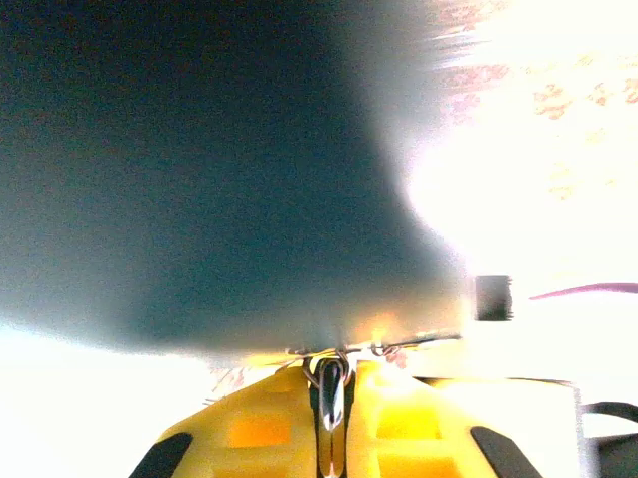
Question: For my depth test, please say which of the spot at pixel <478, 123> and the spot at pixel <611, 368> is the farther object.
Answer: the spot at pixel <478, 123>

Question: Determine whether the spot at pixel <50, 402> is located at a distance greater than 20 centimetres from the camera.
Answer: no

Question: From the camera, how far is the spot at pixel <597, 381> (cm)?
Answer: 59.7 centimetres

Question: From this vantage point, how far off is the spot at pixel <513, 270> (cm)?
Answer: 65.2 centimetres

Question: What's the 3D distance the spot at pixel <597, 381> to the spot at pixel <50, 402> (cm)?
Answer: 72.4 centimetres

